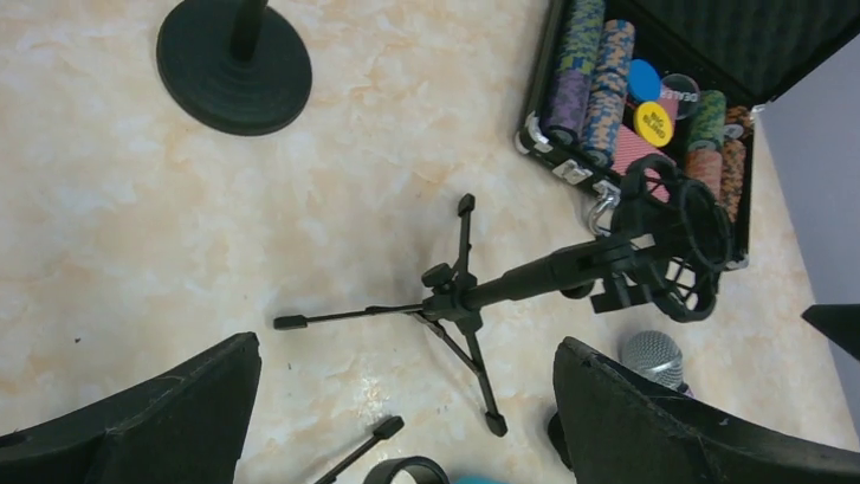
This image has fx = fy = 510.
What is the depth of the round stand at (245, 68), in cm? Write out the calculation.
True span ≈ 10.8 cm
Opposite edges: (159, 68), (310, 68)
Apparent span = 310 - 159 = 151 px
Distance from the camera = focal length × true span / apparent span = 510 × 10.8 / 151 = 36.5 cm
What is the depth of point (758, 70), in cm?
58.6
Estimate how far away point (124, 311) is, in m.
0.32
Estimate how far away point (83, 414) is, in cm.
8.9
